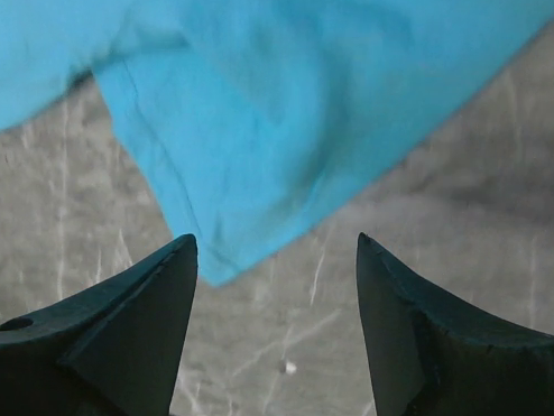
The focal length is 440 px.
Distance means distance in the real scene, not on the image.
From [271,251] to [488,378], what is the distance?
0.168 meters

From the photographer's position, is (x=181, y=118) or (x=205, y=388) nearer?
(x=181, y=118)

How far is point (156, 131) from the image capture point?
0.207 m

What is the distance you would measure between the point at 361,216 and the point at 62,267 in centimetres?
20.9

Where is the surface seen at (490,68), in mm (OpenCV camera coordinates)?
(71, -46, 142)

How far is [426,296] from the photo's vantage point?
0.091 metres

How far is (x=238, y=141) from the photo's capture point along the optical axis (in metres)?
0.192

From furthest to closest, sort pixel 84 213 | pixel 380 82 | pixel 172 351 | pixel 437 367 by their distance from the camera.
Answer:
pixel 84 213, pixel 380 82, pixel 172 351, pixel 437 367

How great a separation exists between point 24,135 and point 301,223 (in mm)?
170

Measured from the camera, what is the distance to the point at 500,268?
171 millimetres

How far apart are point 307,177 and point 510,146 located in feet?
0.255

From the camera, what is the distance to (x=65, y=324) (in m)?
0.076

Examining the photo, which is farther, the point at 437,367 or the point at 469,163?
the point at 469,163

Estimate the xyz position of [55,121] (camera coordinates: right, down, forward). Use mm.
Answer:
(-119, -46, 237)

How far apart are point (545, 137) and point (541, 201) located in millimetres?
24

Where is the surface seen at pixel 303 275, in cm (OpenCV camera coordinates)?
(1.3, 3.2, 21.3)

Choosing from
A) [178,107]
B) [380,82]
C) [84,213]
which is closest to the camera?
[380,82]

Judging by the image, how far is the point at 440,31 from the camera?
141 millimetres

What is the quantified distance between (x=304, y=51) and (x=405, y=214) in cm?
7.6

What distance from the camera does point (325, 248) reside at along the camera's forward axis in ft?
0.660

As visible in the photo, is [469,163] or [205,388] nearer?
[469,163]

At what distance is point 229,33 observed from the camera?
0.163 m

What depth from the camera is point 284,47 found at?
157mm
